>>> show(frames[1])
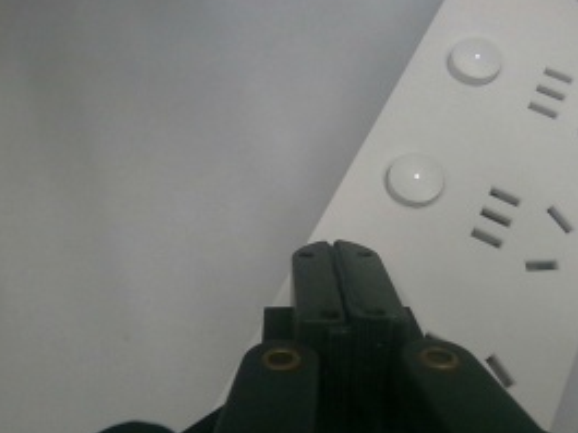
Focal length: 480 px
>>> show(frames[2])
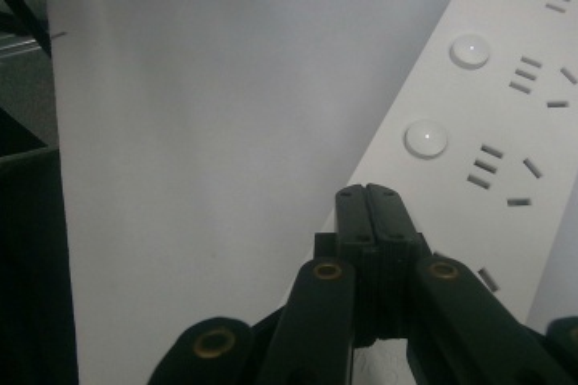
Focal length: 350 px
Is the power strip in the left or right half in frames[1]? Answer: Right
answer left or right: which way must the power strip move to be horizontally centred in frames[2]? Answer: Left
